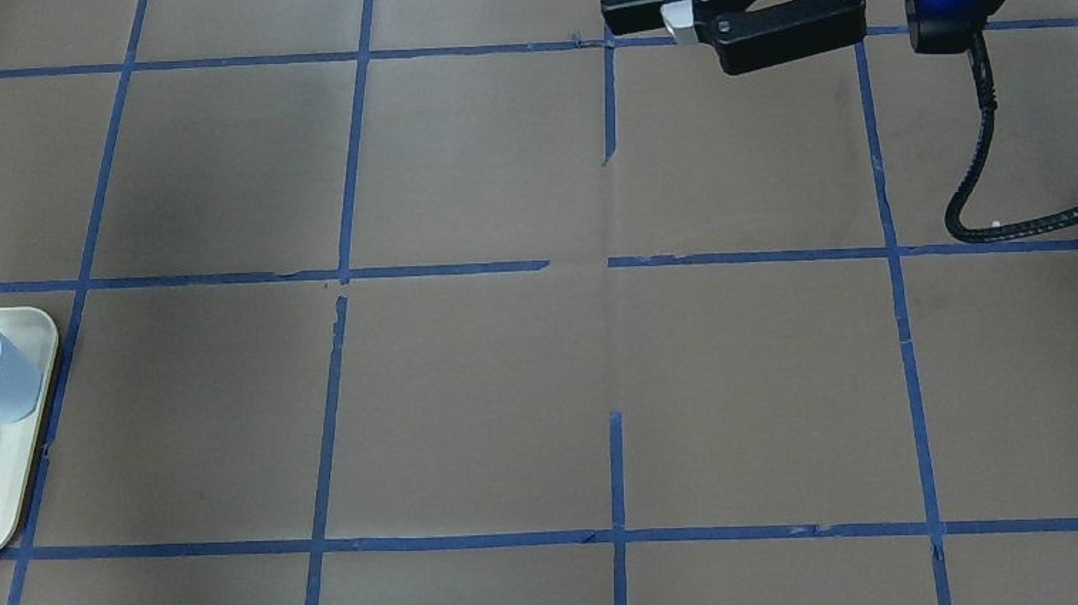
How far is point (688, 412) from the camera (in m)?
0.828
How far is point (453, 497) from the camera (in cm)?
80.3
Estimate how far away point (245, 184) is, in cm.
94.1
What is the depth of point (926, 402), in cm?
81.8
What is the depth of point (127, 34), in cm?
102.4
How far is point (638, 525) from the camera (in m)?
0.790
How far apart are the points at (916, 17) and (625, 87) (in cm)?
52.2
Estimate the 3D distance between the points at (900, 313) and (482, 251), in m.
0.370
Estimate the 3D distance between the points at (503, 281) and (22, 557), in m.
0.448
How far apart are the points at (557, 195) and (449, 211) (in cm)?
10.0
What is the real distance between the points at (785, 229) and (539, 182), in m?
0.228
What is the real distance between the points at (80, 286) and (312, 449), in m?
0.278
